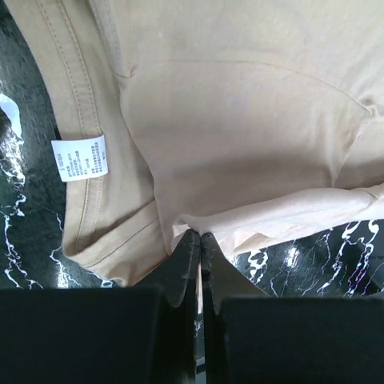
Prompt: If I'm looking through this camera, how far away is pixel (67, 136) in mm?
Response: 197 mm

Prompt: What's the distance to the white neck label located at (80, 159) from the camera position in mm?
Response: 202 mm

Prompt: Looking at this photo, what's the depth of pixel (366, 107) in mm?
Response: 266 mm

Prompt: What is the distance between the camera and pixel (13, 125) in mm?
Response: 187 mm

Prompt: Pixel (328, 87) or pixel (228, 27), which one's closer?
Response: pixel (228, 27)

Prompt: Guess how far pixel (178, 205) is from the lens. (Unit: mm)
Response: 253 mm

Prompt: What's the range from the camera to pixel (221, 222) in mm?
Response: 224 mm

